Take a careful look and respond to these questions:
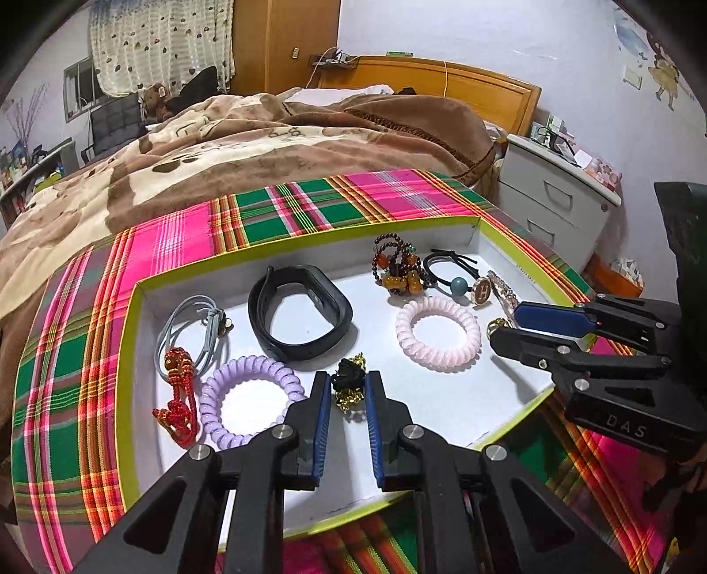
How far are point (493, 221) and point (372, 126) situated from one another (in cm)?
67.9

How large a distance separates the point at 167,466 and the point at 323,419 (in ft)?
0.30

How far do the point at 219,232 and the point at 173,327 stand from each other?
11.4 cm

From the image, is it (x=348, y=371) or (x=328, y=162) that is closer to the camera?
(x=348, y=371)

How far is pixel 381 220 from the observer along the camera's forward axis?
257 millimetres

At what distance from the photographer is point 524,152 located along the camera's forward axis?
59.1cm

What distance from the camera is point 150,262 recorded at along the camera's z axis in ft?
0.64

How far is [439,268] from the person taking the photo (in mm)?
211

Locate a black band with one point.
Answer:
[301,309]

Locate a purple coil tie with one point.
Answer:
(252, 400)

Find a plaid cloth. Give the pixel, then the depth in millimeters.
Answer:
(283, 212), 254 millimeters

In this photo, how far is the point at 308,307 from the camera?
171 millimetres

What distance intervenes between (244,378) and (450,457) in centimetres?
10.9

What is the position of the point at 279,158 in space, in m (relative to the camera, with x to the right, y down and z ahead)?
(-0.158, -0.338, 0.528)

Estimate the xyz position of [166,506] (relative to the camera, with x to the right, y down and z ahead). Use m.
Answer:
(-0.047, 0.051, 0.043)

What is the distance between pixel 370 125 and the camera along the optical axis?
748 millimetres

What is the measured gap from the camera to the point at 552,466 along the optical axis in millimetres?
106

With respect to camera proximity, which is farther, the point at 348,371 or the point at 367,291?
the point at 367,291

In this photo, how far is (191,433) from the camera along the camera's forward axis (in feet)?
0.34

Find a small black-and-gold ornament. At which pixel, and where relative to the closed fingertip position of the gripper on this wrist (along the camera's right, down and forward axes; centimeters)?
(349,383), offset (0.0, 0.0, -0.7)

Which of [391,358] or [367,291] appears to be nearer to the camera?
[391,358]
